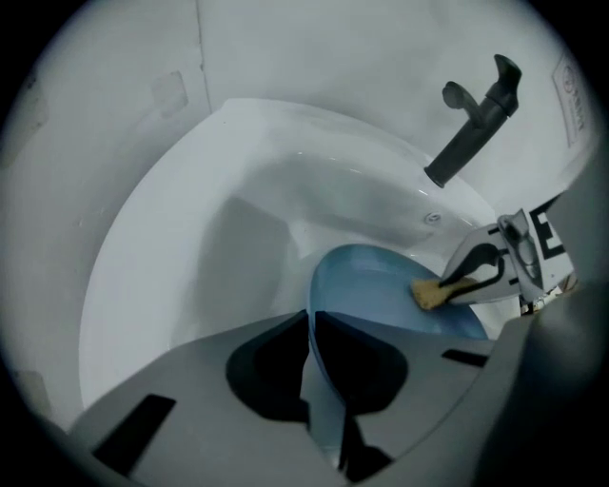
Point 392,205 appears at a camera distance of 17.7 centimeters.
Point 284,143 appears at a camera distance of 13.6 centimeters.
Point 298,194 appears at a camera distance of 17.3 centimeters.
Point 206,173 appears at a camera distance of 10.1 centimeters.
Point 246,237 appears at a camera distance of 12.5 centimeters.
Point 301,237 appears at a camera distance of 20.3 centimeters.
